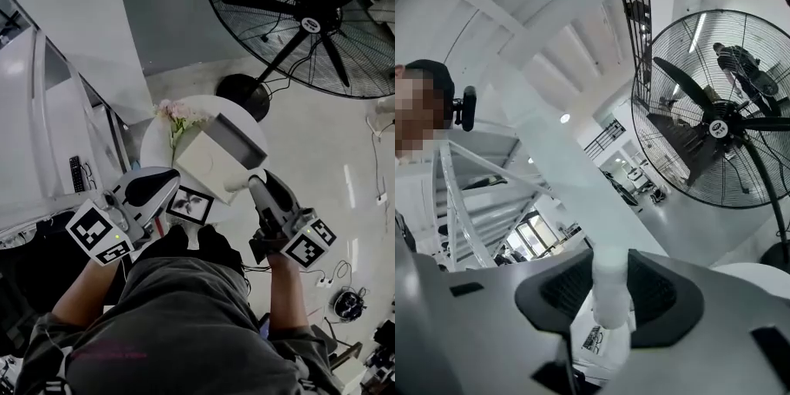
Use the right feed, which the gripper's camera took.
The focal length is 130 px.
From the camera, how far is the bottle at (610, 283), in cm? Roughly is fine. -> 10 centimetres
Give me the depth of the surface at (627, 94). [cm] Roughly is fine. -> 474 centimetres
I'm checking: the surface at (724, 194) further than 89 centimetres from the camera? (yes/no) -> no
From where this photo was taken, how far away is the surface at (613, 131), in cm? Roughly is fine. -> 565 centimetres
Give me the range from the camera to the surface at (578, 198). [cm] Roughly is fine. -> 68 centimetres
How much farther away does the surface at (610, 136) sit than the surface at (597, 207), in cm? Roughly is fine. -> 508 centimetres
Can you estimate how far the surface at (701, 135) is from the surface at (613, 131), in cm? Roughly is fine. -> 605 centimetres
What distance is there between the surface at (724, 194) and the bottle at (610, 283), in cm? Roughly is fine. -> 69 centimetres
